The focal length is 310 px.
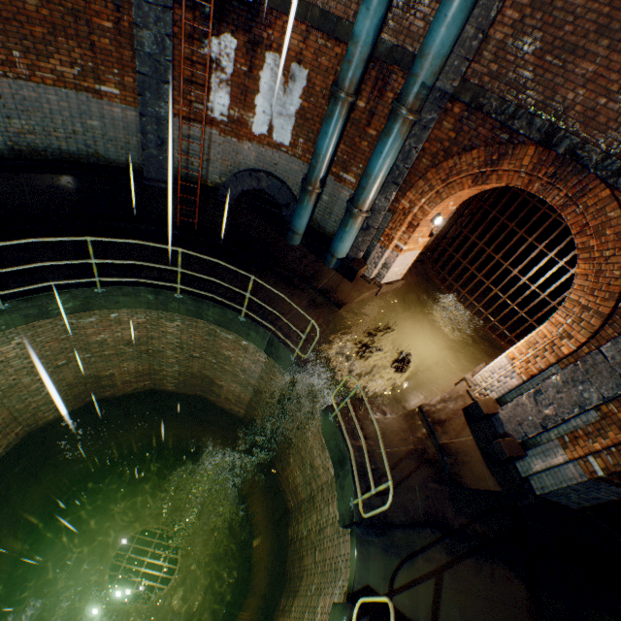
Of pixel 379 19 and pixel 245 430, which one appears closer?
pixel 379 19

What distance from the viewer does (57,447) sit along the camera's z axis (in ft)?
32.0

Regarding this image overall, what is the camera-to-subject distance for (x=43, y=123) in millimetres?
6551

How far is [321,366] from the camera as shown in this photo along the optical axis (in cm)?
705

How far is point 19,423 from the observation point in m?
7.88

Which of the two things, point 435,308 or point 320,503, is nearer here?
point 320,503

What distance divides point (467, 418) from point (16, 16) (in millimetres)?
11199

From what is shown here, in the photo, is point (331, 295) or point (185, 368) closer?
point (331, 295)

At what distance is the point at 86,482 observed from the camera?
1223cm

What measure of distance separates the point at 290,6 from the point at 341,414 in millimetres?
7759

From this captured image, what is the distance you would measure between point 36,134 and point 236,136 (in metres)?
4.17

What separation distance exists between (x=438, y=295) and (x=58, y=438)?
495 inches

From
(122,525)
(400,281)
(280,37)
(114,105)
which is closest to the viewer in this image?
(280,37)

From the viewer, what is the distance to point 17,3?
5.27 m

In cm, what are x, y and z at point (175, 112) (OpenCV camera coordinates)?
(-310, -455, 712)

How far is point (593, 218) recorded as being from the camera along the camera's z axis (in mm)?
4883

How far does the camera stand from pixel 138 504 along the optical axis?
1294cm

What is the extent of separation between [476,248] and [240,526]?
13999 mm

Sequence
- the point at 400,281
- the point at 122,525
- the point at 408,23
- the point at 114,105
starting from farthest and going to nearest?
the point at 122,525 → the point at 400,281 → the point at 114,105 → the point at 408,23

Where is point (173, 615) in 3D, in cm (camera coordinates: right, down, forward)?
(-495, 1100, 1119)

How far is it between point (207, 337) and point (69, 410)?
15.7ft

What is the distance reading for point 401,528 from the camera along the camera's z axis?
5.25m

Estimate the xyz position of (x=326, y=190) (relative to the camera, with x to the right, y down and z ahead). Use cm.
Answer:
(41, -309, 800)
